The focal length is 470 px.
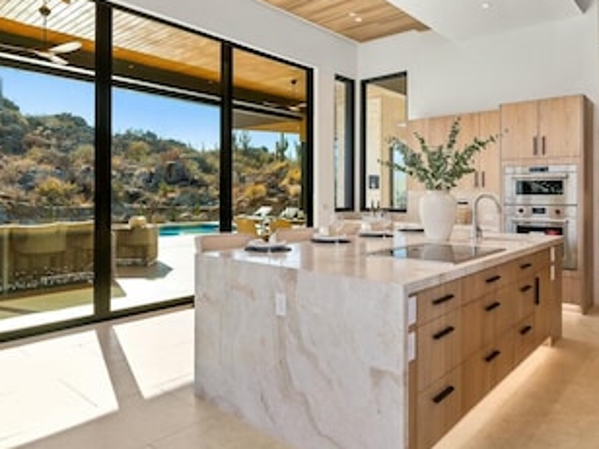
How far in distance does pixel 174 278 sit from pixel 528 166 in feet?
13.3

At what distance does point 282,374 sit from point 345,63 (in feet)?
18.6

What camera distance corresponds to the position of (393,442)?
6.34 ft

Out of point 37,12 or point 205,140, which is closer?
point 37,12

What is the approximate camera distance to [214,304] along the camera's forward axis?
2652 millimetres

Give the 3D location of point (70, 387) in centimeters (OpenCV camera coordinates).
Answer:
(-143, 101, 297)

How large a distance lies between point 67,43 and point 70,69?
0.23 metres

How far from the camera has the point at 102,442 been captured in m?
2.36

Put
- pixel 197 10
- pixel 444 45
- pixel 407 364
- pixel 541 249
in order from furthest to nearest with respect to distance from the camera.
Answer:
1. pixel 444 45
2. pixel 197 10
3. pixel 541 249
4. pixel 407 364

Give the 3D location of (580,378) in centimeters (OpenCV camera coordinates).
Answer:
(185, 100, 326)

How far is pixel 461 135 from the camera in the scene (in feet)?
19.2

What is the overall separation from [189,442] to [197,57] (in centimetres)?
406

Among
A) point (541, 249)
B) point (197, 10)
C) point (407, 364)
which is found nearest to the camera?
point (407, 364)

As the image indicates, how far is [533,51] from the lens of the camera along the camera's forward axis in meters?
5.60

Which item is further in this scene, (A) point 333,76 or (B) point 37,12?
(A) point 333,76

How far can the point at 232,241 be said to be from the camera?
3.12 metres

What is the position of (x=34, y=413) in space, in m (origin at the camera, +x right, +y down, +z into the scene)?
(-1.47, 1.03, 2.63)

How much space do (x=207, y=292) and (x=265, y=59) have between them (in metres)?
4.06

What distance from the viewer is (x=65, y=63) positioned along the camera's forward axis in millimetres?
4011

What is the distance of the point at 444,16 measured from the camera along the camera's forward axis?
17.0ft

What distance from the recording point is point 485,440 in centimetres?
245

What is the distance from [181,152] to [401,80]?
3625 millimetres
